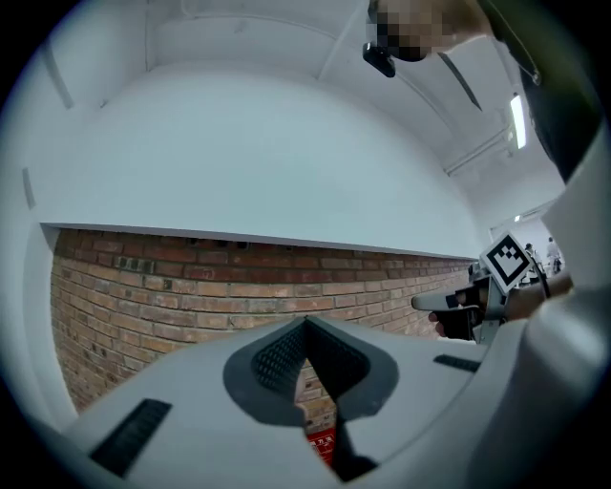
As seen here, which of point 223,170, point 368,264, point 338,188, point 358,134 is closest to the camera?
point 223,170

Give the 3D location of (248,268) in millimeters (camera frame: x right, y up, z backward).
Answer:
(-210, -89, -505)

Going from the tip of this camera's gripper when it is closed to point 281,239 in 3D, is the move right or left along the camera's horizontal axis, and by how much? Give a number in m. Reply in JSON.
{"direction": "left", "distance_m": 0.085}

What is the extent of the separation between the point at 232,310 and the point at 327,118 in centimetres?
110.7

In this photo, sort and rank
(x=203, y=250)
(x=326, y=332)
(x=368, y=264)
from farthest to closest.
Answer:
(x=368, y=264) > (x=203, y=250) > (x=326, y=332)

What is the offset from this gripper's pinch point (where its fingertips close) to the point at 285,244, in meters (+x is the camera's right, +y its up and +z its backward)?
(-0.077, 0.056, -0.380)

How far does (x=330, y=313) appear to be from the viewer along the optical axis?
571mm

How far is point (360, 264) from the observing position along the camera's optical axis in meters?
0.688

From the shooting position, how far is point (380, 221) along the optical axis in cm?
60.6

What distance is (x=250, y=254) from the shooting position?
20.50 inches

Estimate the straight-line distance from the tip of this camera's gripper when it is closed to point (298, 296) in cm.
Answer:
46.1

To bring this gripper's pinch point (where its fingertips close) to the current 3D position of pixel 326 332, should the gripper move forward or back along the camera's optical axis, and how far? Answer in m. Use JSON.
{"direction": "back", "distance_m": 0.026}

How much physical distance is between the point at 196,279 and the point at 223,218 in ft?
0.834

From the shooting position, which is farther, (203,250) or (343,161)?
(343,161)

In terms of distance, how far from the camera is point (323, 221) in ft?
1.617

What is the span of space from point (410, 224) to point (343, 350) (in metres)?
0.868

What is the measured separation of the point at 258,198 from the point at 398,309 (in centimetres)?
91.2

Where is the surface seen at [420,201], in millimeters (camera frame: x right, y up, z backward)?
(819, 314, -849)

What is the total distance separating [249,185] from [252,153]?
0.502 ft

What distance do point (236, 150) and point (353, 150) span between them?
60.0 centimetres

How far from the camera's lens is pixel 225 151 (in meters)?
0.428

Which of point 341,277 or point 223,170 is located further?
point 341,277

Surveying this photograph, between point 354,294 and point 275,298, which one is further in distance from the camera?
point 354,294

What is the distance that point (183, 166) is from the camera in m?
0.361

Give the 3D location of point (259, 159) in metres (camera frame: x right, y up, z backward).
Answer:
(-0.170, 0.314, -0.467)

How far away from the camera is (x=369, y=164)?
0.707m

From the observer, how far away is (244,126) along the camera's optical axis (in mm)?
485
